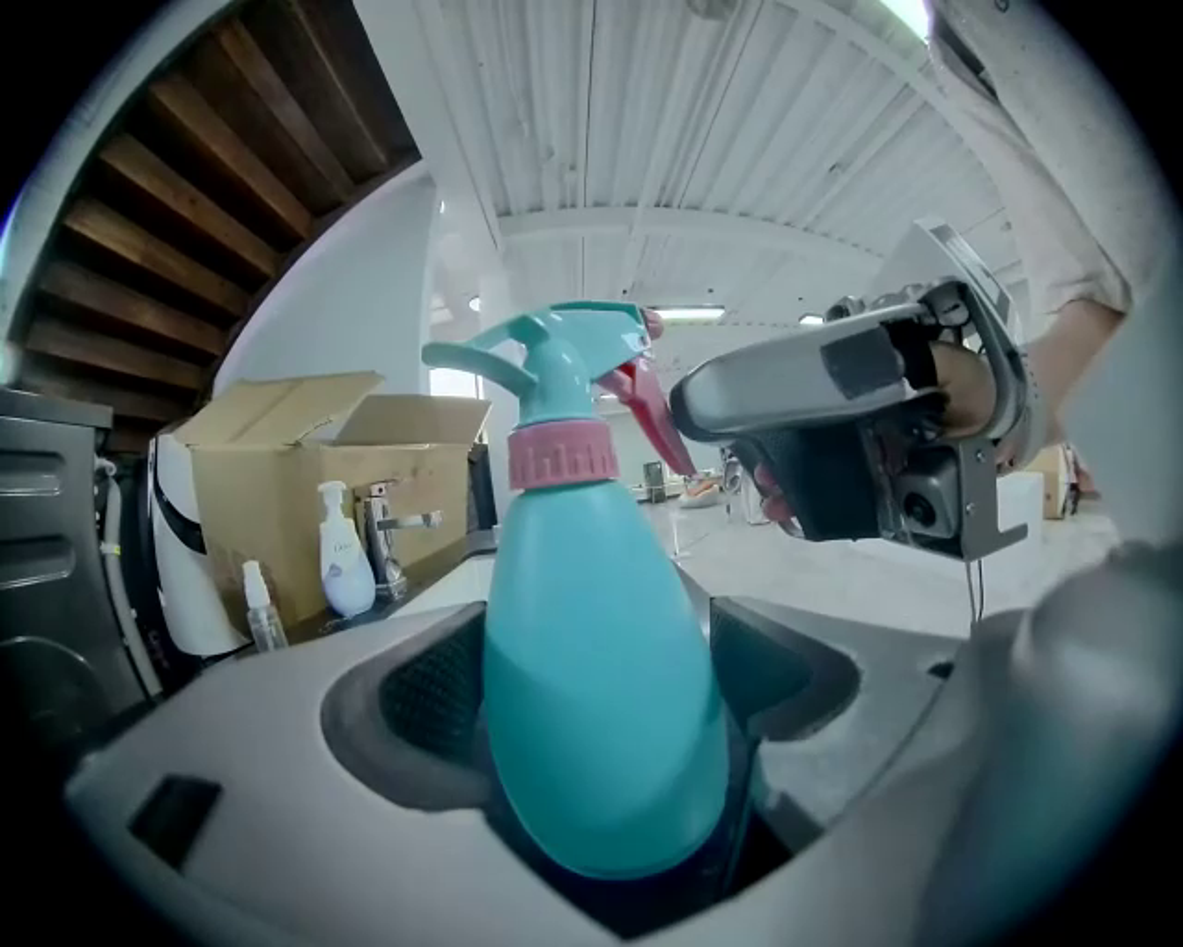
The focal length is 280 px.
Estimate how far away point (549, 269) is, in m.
2.214
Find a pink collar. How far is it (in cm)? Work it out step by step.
Position in the image: (559, 454)
Edge pixels: (557, 420), (565, 482)
Apparent size = √((565 - 557)² + (482 - 420)²) = 63 px
Actual size ≈ 2.2 cm
Depth = focal length × actual size / apparent size = 280 × 2.2 / 63 = 9.8 cm
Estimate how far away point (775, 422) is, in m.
0.074
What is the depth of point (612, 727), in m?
0.065
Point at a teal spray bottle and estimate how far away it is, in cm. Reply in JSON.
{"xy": [601, 687], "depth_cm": 7.0}
